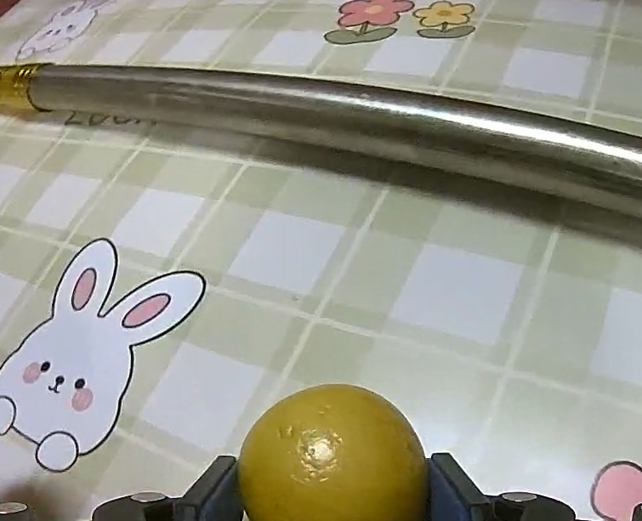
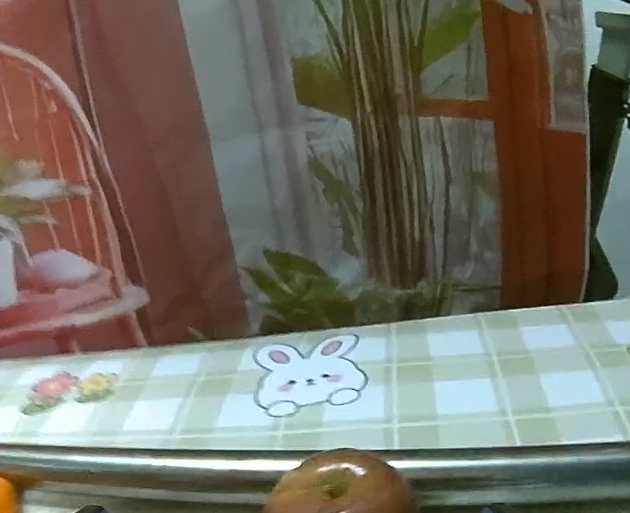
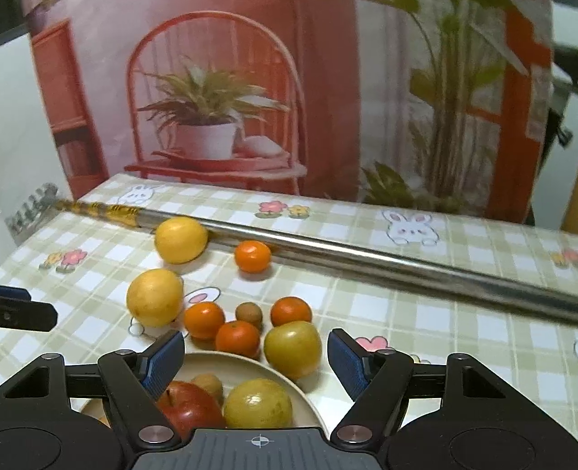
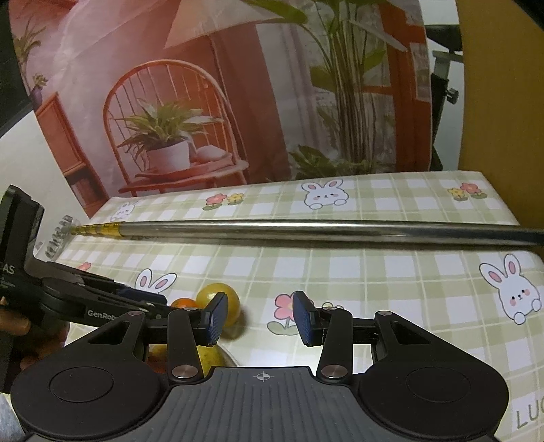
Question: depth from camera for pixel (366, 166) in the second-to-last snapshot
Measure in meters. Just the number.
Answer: 0.670

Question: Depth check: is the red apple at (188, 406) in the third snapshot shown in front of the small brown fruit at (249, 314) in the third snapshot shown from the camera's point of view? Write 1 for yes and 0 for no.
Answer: 1

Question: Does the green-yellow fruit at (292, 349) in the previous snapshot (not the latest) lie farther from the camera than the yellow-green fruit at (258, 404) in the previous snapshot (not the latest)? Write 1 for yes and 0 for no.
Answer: 1

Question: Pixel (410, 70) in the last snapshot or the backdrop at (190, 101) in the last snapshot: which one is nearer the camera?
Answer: pixel (410, 70) in the last snapshot

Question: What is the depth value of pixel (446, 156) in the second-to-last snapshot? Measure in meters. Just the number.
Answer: 0.604

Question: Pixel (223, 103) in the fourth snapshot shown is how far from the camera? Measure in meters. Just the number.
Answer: 0.556

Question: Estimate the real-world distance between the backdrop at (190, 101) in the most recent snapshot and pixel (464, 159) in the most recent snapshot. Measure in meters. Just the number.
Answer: 0.645

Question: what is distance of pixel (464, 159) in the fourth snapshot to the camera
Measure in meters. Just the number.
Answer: 0.375

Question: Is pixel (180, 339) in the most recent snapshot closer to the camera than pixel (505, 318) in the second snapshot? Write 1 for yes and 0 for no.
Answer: 1

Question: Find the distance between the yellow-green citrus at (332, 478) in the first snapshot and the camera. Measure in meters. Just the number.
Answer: 0.122

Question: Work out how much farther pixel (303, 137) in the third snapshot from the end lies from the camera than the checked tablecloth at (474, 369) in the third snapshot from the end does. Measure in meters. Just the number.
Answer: 0.213

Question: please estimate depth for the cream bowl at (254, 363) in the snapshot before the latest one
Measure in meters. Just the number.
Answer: 0.246

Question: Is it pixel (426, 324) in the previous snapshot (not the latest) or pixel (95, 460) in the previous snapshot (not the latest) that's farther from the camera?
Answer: pixel (426, 324) in the previous snapshot (not the latest)

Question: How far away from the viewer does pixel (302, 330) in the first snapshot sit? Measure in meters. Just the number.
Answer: 0.210

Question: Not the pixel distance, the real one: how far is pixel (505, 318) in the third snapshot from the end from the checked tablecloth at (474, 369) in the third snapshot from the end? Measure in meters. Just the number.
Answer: 0.072

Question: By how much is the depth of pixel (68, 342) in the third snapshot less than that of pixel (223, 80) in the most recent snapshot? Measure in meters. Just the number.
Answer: 0.221

